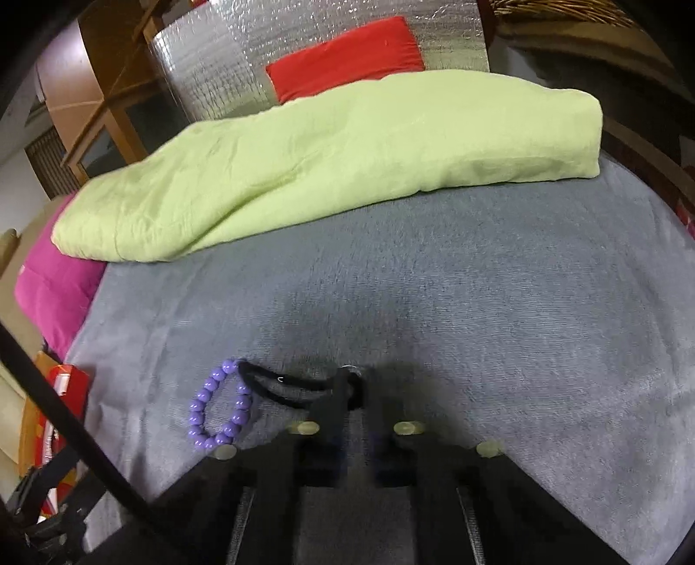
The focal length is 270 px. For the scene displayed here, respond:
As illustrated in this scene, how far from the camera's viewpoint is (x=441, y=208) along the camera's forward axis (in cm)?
20.4

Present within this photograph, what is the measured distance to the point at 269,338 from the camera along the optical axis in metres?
0.170

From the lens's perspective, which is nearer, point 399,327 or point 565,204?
point 399,327

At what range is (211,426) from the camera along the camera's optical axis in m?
0.139

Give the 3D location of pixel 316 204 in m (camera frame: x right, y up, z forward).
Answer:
(-0.033, 0.093, 0.234)

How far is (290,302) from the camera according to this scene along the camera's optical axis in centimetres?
18.4

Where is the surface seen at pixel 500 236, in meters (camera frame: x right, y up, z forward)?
(0.109, 0.051, 0.170)

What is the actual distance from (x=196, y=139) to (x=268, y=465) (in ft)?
1.774

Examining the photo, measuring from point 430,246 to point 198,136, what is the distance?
0.516 m

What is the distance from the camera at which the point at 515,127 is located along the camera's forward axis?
0.164 metres

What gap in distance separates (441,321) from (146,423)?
0.236 metres

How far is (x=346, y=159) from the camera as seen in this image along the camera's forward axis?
0.220 metres

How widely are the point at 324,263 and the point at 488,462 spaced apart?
0.559ft

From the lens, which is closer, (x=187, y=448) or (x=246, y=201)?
(x=187, y=448)

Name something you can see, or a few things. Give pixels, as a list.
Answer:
- black hair tie (278, 385)

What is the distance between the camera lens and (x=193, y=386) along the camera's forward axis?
0.164 metres

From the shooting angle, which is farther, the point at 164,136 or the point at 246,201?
the point at 164,136

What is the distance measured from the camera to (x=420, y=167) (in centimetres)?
19.9
